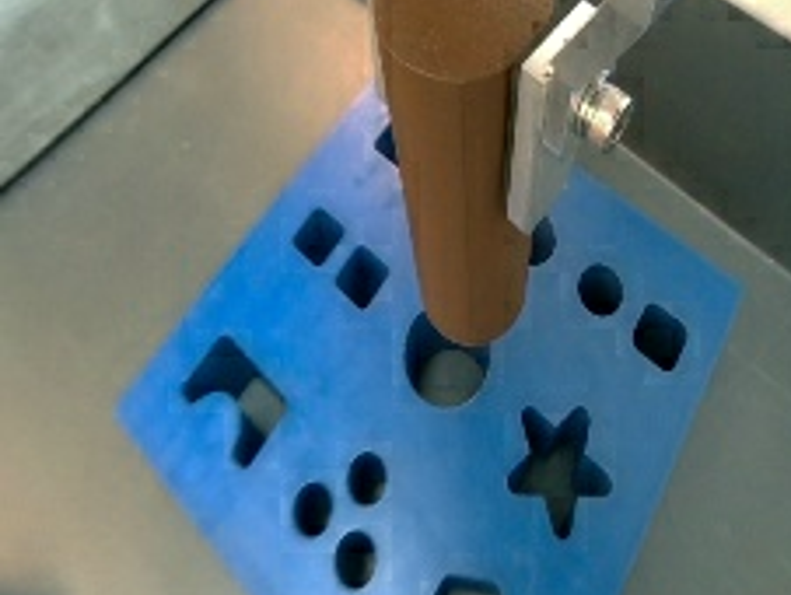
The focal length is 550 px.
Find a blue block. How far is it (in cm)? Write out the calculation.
Position in the image: (295, 362)
Endpoints: (183, 319), (652, 513)
Size in the image = √((652 − 183)² + (513 − 319)²) = 508 px
Physical size ≈ 24.3 cm
Depth = focal length × physical size / size in the image = 550 × 24.3 / 508 = 26.3 cm
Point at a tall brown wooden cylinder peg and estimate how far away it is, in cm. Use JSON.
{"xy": [460, 8], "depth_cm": 11.7}
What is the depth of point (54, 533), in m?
0.300
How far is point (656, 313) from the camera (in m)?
0.281
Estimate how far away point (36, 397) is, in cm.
33.2
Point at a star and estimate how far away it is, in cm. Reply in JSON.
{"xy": [558, 467], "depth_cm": 29.1}
